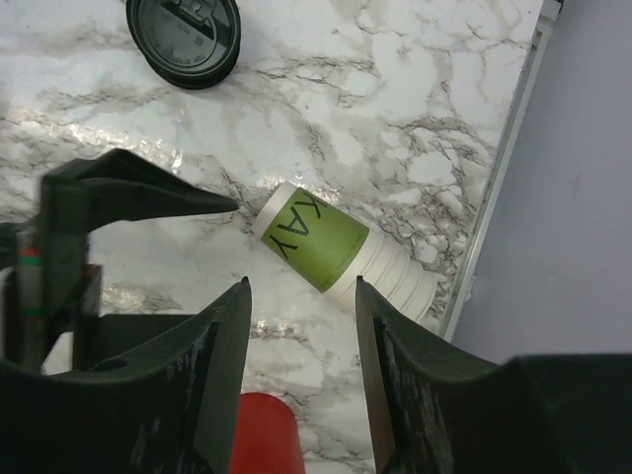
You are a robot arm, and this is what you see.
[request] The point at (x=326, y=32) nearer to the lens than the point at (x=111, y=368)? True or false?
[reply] false
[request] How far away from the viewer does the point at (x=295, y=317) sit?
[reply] 43.8 centimeters
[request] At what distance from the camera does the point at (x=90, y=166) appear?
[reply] 17.8 centimeters
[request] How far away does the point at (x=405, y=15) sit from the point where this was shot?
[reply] 42.1 centimeters
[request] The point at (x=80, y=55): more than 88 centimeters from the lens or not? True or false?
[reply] false
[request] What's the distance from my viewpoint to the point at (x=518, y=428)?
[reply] 3.6 centimeters
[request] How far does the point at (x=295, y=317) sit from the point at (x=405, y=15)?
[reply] 35.5 centimeters
